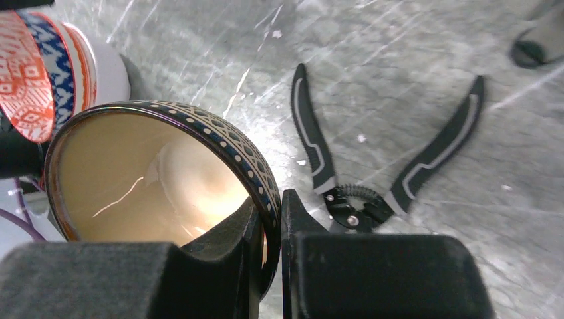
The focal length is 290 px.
larger camera distance the point at column 425, row 55 or the point at column 66, row 181 - the point at column 425, row 55
range to the point at column 225, row 53 - 26.5 cm
farther target (the point at column 328, row 28, the point at column 241, row 125) - the point at column 241, row 125
the point at column 431, row 105 camera distance - 19.8 cm
measured depth of the point at column 147, row 83 - 31.0 cm
line length the point at column 328, row 28 to the point at column 431, row 105 - 9.6 cm
